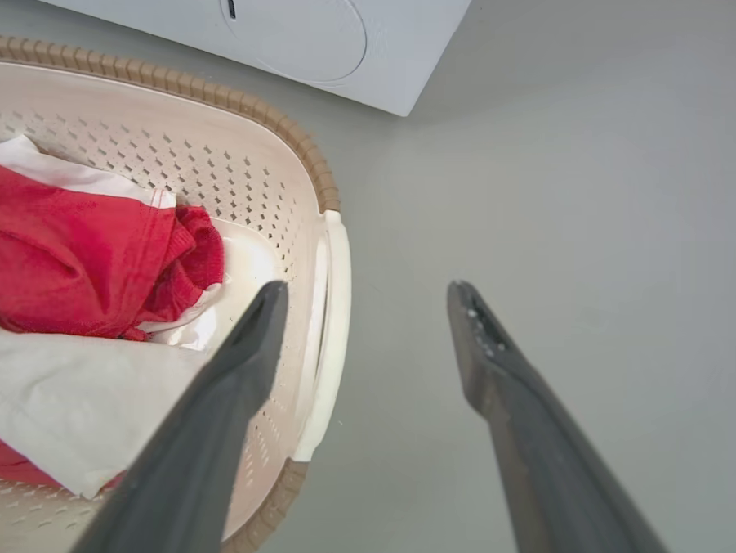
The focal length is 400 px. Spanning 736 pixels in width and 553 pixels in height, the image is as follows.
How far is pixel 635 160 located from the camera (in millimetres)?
471

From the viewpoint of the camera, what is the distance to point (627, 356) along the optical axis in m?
0.402

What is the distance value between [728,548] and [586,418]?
17.0cm

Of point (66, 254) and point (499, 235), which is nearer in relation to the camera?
point (66, 254)

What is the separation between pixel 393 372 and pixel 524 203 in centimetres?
22.6

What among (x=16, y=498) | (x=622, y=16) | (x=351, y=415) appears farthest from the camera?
(x=622, y=16)

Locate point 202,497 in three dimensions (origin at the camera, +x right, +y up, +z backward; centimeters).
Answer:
(-3.0, -4.0, -7.2)

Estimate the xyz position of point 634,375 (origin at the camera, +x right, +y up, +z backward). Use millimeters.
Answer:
(259, -97, -397)

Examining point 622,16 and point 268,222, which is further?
point 622,16

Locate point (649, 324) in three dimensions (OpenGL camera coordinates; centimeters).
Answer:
(28.7, -4.9, -41.6)

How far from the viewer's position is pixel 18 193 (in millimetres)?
270

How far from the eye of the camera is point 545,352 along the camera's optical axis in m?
0.388

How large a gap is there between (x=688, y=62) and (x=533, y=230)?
370 millimetres

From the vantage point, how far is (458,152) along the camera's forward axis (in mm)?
428

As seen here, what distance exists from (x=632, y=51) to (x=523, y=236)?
32.3cm

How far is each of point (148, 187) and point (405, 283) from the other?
231mm

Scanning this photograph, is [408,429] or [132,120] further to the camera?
[408,429]

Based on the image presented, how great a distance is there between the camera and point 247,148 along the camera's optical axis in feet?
0.799

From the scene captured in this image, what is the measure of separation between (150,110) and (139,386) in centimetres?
17.5

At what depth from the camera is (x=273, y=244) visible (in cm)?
31.1

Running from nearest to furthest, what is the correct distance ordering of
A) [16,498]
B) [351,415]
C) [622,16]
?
[16,498], [351,415], [622,16]

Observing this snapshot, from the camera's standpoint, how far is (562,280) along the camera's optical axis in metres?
0.413

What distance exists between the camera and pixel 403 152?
41.3 centimetres
